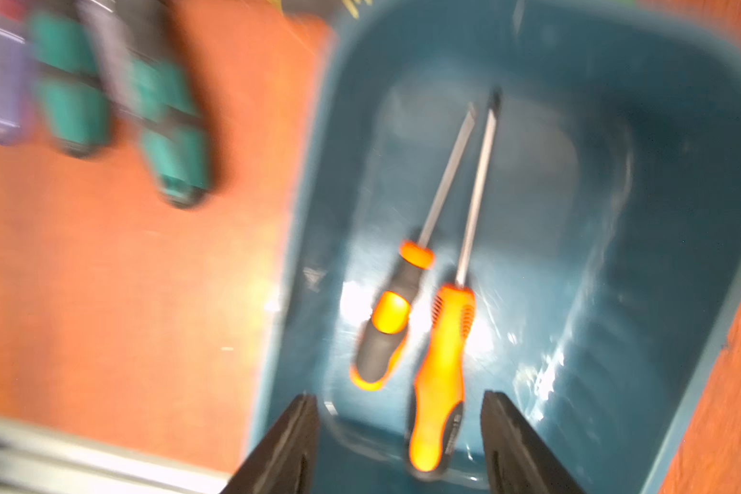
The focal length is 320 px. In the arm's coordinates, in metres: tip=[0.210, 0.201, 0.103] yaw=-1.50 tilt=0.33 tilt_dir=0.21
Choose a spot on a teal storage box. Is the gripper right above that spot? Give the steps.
Teal storage box: at (694, 227)
Where the gripper would land: (415, 314)
Error right in the image ~ 0.113 m
Error up in the image ~ 0.049 m
Image right, in the arm's axes = (cos(yaw), sin(yaw)) = (cos(-1.50), sin(-1.50)) = (0.071, -0.997)
Image up, in the arm's axes = (-sin(yaw), cos(yaw)) = (0.997, 0.071)
Move = error right * image right + error up * image up = 0.113 * (0.071, -0.997) + 0.049 * (0.997, 0.071) = (0.057, -0.109) m
Target = tip + move = (0.210, 0.201) + (0.057, -0.109) = (0.267, 0.092) m
Length of the move = sqrt(0.057**2 + (-0.109)**2) = 0.123 m
Lined up (within 0.02 m)? 0.123 >= 0.02, so no
